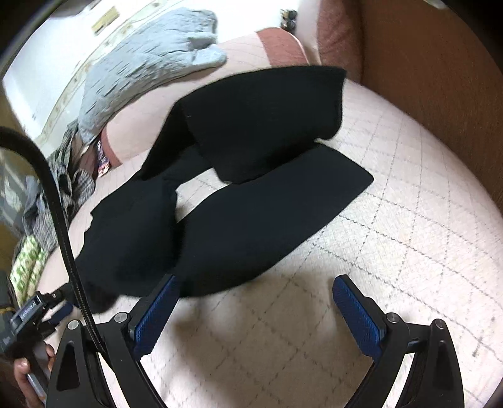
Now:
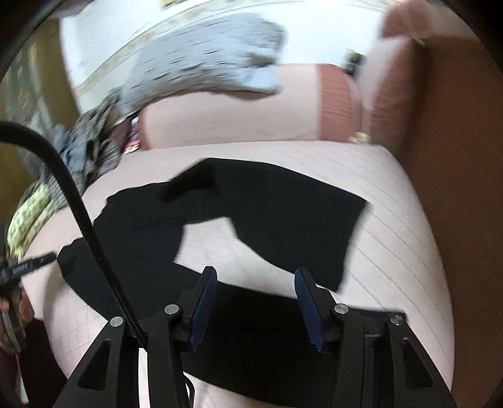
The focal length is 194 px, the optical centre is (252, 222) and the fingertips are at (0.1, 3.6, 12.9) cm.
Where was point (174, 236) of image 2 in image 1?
[165, 199]
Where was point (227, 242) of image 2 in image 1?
[216, 189]
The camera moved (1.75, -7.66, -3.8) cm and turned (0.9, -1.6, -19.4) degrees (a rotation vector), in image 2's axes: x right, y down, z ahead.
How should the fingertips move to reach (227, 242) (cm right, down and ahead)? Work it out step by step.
Same point in image 1: (216, 189)
Lens distortion: small
Without the rotation = (216, 189) rotated by (-0.9, 1.6, 19.4) degrees = (234, 183)
Disparity in y = 183 − 242 = -59 px
Pixels from centre = 183 − 222 = -39 px
Depth = (focal length × move down − pixels from centre × move ahead) ÷ disparity = (194 × (-7.66) − (-39) × (-3.8)) ÷ (-59) = (-1486.04 − 148.2) ÷ (-59) = -1634.24 ÷ (-59) = 27.7 cm
Right of the camera = (x − centre x) × depth ÷ focal length = (227 − 252) × 27.7 ÷ 194 = -3.6 cm
Down from the camera = (y − centre y) × depth ÷ focal length = (242 − 222) × 27.7 ÷ 194 = 2.9 cm
Offset = (right, down, depth) − fingertips = (-3.6, 2.9, 27.7) − (0.1, 3.6, 12.9) = (-3.7, -0.7, 14.8) cm
Is that point where the fingertips would close? no
